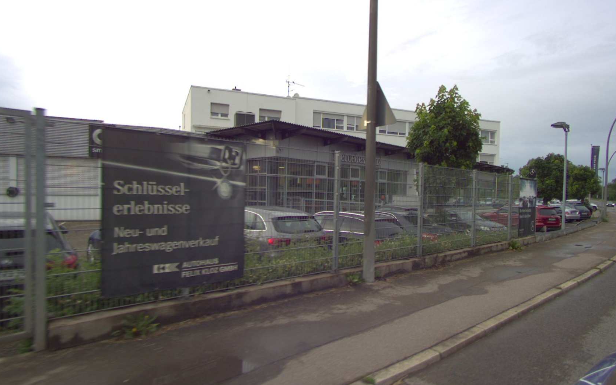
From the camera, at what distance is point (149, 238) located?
3.91 metres

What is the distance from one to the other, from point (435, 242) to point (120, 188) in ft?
21.6

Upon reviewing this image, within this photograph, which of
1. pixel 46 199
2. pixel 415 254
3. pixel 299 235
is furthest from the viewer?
pixel 415 254

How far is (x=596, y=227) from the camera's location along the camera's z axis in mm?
19407

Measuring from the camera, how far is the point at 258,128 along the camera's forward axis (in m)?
20.3

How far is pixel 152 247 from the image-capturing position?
154 inches

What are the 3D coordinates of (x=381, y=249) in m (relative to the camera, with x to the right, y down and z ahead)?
(1.37, 1.01, 6.80)

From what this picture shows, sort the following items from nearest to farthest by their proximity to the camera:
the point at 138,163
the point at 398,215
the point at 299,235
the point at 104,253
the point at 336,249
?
the point at 104,253 < the point at 138,163 < the point at 336,249 < the point at 299,235 < the point at 398,215

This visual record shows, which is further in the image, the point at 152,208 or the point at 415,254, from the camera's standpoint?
the point at 415,254

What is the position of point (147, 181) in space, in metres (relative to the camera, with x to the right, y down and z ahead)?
(-1.73, -0.12, 3.92)

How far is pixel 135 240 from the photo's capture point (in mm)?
3810

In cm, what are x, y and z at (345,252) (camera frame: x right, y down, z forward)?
(69, 105, 672)

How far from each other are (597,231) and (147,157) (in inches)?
804

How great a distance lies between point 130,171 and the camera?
12.5ft

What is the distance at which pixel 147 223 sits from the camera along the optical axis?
12.8 feet

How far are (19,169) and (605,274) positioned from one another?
10.1 m

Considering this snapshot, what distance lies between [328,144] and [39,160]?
20321mm

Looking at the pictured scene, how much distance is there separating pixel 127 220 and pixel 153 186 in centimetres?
43

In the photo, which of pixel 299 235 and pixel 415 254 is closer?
pixel 299 235

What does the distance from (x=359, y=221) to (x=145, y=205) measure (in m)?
3.54

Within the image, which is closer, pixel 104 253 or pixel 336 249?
pixel 104 253

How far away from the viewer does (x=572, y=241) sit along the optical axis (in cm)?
1282

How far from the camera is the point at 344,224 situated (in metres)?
5.95
